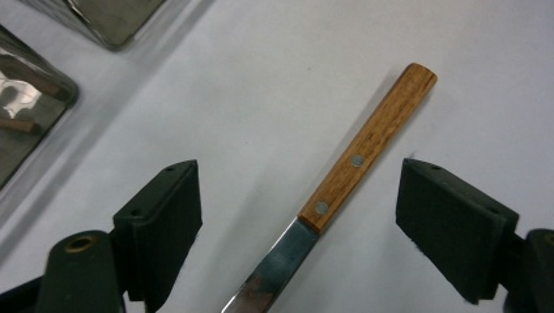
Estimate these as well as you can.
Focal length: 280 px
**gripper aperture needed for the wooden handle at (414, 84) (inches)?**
The true width of the wooden handle at (414, 84) is 0.5 inches.

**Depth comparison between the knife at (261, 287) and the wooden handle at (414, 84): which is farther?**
Checking the knife at (261, 287) against the wooden handle at (414, 84), the farther from the camera turns out to be the wooden handle.

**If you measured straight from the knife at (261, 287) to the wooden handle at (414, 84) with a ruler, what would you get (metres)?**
The 3D distance between the knife at (261, 287) and the wooden handle at (414, 84) comes to 0.120 metres.

